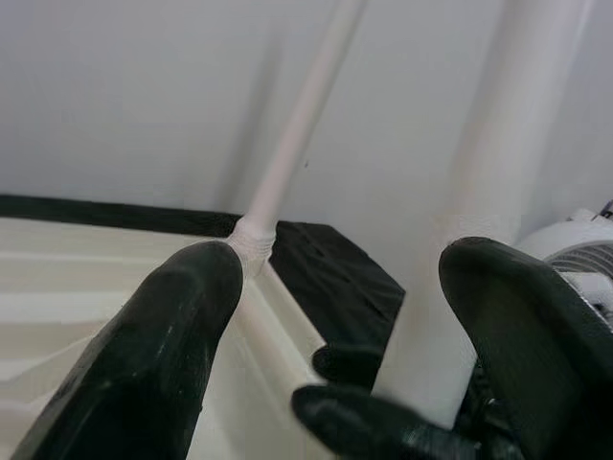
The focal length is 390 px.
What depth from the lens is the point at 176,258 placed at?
0.084 meters

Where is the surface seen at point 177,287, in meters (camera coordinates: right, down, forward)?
(-0.023, 0.010, 0.069)

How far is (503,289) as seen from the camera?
0.077m

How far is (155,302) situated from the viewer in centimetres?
6.5

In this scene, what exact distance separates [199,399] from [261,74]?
0.486m

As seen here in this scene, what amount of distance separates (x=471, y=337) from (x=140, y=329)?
0.072m

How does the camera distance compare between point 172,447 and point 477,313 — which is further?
point 477,313

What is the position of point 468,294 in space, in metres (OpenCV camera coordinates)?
(0.037, 0.015, 0.090)

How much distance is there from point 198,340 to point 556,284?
6.5cm

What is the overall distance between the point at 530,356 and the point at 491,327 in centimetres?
1.2

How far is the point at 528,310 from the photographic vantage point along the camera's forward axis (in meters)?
0.070

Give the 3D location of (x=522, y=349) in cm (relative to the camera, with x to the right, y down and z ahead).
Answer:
(3.9, 2.2, 7.1)

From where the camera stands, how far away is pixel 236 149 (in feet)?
1.748

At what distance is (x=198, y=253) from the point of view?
0.086 m

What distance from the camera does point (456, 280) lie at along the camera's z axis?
0.096 meters

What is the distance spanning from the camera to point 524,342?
7.0 cm

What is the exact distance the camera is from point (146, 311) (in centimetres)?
6.4

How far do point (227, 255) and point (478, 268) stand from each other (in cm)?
5.7

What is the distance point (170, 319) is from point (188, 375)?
0.011 meters

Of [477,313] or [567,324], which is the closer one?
[567,324]
